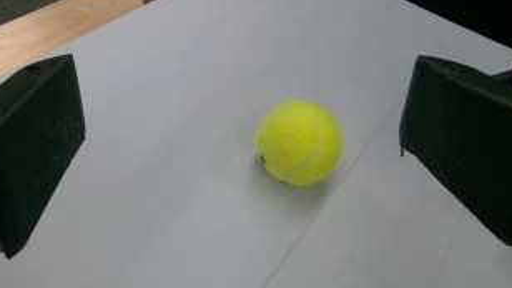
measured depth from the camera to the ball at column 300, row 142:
26.0 cm
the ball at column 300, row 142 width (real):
6.4 cm
